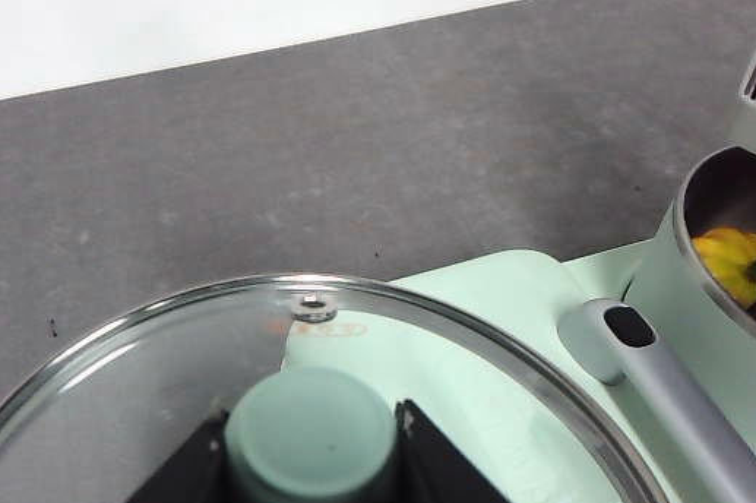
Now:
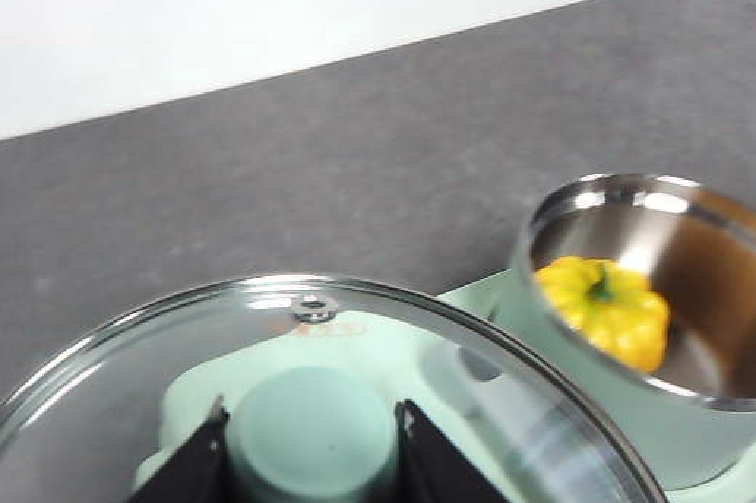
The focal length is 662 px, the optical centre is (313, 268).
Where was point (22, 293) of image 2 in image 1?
[147, 224]
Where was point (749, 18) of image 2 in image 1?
out of view
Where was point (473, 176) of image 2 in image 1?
[607, 139]
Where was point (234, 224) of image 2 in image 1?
[353, 173]
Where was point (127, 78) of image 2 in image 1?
[254, 19]
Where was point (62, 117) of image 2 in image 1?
[188, 56]
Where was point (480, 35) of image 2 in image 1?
out of view
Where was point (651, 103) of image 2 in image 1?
out of view
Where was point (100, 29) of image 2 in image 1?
out of view
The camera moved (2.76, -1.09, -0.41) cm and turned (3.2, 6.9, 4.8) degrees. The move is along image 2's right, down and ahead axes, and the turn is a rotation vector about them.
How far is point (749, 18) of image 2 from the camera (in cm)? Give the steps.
In image 1: out of view, so can't triangulate
Depth by eye ≈ 85.1 cm
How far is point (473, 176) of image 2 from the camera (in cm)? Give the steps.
In image 1: (607, 139)
Lens distortion: small
With the camera's turn undone = (607, 139) rotated by (-3.2, -6.9, -4.8) degrees = (504, 162)
Parallax in x = 504 - 473 = 31 px
Pixels from centre = 504 - 313 = 191 px
Depth = (focal length · move right - pixels from centre · move ahead) / parallax = (662 · 2.76 - 191 · (-0.41)) / 31 = (1827.12 - (-78.31)) / 31 = 1905.43 / 31 = 61.5 cm
